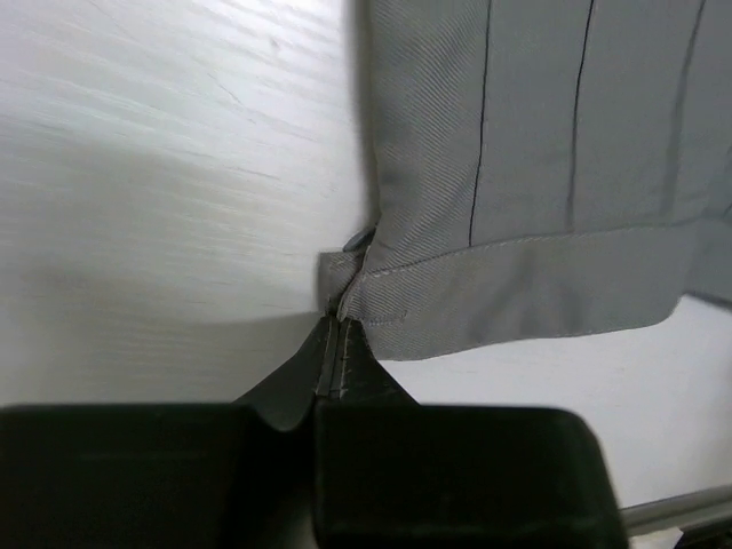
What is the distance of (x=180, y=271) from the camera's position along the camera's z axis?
0.130m

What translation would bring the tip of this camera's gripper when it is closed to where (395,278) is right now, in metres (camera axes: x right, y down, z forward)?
(0.018, -0.017, 0.006)

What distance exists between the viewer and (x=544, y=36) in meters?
0.148

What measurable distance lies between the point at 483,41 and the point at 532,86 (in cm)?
2.7

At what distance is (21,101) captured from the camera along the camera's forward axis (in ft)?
0.329

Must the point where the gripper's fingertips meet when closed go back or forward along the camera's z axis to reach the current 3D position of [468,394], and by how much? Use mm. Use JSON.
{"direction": "forward", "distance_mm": 57}

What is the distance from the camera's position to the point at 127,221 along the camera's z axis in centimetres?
11.9

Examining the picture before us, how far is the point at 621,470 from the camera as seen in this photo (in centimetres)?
30.9

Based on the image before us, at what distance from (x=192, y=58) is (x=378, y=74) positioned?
0.164 ft

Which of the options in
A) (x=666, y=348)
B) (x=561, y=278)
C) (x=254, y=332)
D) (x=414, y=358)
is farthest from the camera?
(x=666, y=348)

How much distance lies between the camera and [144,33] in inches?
4.12

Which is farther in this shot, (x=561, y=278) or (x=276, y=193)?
(x=561, y=278)

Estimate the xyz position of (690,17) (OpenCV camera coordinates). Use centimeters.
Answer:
(12.6, -9.9, 16.9)

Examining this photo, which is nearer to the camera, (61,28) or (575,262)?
(61,28)

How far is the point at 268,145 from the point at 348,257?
0.044 metres

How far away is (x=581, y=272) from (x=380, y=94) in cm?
12.8

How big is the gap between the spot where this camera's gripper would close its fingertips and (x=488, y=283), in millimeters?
67

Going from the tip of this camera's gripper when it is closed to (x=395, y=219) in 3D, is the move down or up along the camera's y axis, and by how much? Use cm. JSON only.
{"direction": "up", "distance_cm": 3.6}

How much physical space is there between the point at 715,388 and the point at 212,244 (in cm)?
36.6

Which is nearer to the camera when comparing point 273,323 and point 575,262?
point 273,323

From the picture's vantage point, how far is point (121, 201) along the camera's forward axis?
0.117 metres

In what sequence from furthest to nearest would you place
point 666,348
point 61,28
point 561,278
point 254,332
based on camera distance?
point 666,348 > point 561,278 > point 254,332 > point 61,28

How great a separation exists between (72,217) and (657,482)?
0.421 m

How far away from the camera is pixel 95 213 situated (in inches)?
4.53

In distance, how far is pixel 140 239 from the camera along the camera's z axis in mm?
122

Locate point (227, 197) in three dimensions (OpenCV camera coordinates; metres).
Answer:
(-0.037, -0.023, 0.127)

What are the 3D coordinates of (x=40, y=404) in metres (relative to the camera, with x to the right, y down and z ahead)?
(-0.091, 0.036, 0.128)
